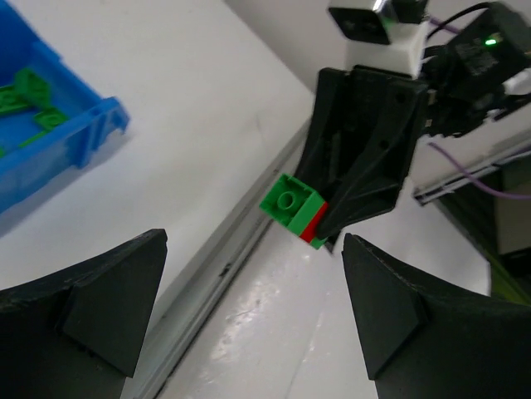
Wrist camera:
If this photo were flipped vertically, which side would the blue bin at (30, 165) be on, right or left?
left
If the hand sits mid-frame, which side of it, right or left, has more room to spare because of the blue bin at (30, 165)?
right
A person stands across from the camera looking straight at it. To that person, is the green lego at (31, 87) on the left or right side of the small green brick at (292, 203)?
right
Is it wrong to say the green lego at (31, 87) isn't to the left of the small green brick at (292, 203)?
yes
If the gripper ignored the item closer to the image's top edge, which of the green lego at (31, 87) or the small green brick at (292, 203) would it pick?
the small green brick
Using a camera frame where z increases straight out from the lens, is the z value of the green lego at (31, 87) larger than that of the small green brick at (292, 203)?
yes
